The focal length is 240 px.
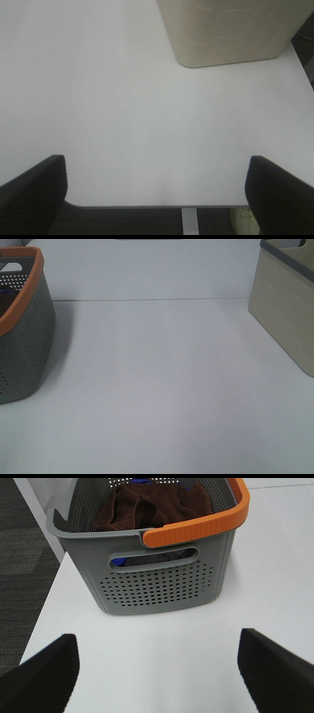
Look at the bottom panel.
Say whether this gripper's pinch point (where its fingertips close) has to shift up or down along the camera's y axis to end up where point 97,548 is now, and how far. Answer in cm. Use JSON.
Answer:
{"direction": "up", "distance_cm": 7.7}

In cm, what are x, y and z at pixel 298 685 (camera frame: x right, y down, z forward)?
(4.4, 3.1, 7.5)

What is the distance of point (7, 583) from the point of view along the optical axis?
155.7 centimetres

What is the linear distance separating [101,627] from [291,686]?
37.4 centimetres

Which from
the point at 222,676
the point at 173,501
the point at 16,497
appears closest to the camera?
the point at 222,676

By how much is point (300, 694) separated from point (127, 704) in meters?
0.305

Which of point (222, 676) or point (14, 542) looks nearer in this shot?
point (222, 676)

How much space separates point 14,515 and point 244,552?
2.202 meters

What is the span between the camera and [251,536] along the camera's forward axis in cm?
54.2

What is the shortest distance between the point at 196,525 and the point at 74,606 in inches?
11.47

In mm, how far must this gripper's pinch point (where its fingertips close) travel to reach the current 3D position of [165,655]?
270

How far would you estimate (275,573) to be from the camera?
0.466m

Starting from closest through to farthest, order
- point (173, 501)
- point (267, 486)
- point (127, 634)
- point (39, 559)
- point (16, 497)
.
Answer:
point (127, 634) → point (173, 501) → point (267, 486) → point (39, 559) → point (16, 497)

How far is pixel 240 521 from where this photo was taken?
0.297 m

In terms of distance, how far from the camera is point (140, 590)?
0.373 metres

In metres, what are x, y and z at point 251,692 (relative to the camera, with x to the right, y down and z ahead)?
(0.043, 0.048, 0.109)

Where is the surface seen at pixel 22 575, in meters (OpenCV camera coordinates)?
(-0.873, -0.060, 1.596)

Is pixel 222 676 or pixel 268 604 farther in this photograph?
pixel 268 604

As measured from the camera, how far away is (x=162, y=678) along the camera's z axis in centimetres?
35.5

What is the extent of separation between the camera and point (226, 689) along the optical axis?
13.25 inches

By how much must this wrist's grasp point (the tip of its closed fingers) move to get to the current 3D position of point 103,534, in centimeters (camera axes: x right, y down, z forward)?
(-6.1, -9.1, 16.0)

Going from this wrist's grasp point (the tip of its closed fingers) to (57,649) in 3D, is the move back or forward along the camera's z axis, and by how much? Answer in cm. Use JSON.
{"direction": "back", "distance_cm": 2.3}

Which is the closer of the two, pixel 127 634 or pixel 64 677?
pixel 64 677

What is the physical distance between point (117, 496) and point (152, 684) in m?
0.407

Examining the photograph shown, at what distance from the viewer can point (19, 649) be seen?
1.232 metres

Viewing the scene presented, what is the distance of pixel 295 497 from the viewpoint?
2.054ft

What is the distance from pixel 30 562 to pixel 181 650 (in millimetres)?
1603
